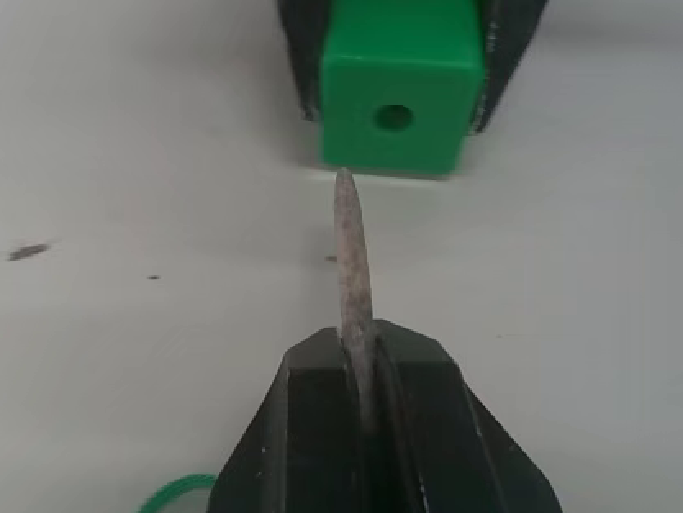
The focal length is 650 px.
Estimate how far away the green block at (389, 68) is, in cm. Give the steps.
Real span ≈ 2.8 cm
Edges: (321, 64), (484, 75)
Span in pixels = √((484 − 321)² + (75 − 64)²) = 163 px
Distance from the camera = focal length × real span ÷ span in pixels = 650 × 2.8 ÷ 163 = 11.2 cm
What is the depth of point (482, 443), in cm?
6.7
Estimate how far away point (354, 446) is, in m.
0.067
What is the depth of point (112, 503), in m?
0.100
